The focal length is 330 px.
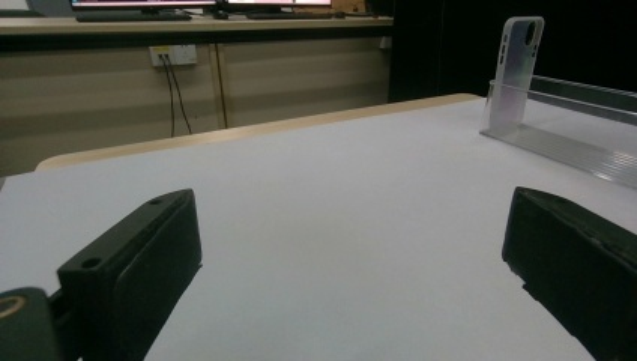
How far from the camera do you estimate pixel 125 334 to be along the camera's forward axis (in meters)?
0.062

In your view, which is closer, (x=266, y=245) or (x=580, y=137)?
(x=266, y=245)

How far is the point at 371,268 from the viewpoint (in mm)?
231

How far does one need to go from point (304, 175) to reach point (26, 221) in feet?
0.801

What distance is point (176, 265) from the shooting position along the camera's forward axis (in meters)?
0.080

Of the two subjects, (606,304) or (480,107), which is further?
(480,107)

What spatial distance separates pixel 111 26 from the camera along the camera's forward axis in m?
1.061

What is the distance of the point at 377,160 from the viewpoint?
0.382 m

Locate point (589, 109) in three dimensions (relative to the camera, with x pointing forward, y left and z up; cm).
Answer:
(34.1, -28.5, 7.6)

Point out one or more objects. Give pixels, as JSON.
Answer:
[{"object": "clear phone case", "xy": [516, 71]}]

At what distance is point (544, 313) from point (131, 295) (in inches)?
9.01

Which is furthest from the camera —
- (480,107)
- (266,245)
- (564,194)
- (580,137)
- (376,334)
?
(480,107)

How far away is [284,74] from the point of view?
157.9cm

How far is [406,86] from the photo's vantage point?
4.771 feet

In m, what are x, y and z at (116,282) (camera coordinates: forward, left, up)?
(0.060, 0.038, -0.019)

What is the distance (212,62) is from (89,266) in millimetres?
1481

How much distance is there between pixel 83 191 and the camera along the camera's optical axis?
311 mm

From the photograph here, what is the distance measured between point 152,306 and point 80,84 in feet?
4.637
